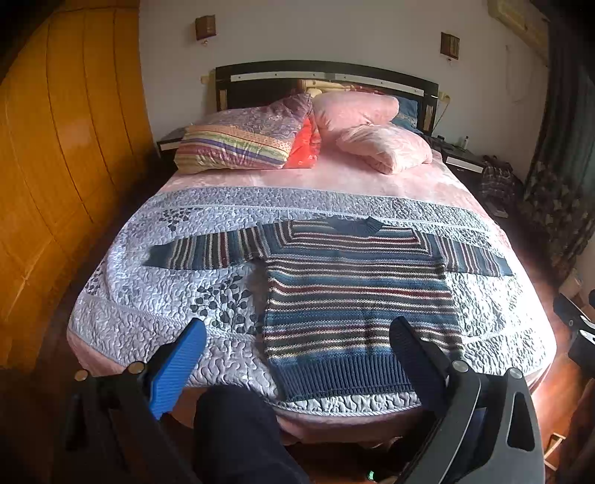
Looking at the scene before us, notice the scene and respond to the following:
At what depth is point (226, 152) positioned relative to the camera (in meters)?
0.872

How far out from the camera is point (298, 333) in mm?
468

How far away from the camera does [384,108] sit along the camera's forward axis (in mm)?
1051

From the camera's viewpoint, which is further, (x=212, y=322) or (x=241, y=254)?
(x=241, y=254)

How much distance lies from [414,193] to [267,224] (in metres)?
0.678

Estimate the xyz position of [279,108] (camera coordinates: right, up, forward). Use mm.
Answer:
(-93, 714, 959)

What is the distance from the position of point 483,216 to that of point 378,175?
0.587 metres

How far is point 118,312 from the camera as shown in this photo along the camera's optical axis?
463mm

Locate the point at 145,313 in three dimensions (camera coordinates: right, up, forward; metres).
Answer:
(-0.392, -0.157, 0.472)

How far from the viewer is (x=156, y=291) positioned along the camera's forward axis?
1.712 ft

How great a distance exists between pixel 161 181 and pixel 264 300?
6.491 ft

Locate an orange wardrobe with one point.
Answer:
(56,168)

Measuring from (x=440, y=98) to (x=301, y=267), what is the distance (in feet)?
6.534

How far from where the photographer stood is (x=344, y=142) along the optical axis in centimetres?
106.0

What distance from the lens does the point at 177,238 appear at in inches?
26.43

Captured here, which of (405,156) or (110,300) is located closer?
(110,300)

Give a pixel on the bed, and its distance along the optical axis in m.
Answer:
(123,309), 0.470 m

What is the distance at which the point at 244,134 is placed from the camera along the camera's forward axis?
0.858m

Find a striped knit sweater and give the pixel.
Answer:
(357, 294)
